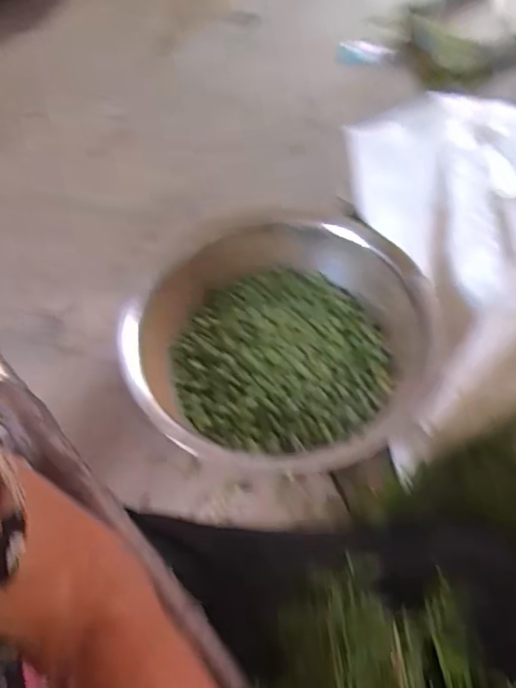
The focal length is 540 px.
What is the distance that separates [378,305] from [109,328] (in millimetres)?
510

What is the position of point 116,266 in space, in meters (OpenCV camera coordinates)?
(-0.283, -0.154, 1.085)

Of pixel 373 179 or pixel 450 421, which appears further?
pixel 373 179

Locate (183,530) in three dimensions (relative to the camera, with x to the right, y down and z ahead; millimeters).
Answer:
(-60, 150, 439)

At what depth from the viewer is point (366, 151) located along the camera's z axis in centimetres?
105.7

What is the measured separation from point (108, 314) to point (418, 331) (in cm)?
57.7

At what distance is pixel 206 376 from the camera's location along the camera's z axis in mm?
877

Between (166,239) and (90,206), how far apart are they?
0.248 meters

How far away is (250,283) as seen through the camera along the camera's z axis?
3.171 ft

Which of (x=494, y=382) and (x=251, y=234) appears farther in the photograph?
(x=251, y=234)

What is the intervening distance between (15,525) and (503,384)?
660 mm

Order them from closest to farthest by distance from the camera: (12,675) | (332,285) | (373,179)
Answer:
(12,675), (332,285), (373,179)

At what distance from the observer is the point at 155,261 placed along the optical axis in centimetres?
113.4

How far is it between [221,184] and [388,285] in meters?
0.619

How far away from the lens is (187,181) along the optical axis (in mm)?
1345

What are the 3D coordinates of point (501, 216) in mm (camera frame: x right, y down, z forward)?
(398, -208, 887)

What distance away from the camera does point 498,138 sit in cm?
94.6

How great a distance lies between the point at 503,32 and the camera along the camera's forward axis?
1515 mm

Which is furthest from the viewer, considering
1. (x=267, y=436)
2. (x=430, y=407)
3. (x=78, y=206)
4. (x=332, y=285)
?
(x=78, y=206)

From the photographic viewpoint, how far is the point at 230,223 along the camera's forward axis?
3.353 feet

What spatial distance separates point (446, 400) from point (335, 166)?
2.142ft

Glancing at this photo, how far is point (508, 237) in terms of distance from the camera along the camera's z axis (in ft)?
2.944

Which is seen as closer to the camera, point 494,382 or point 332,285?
point 494,382
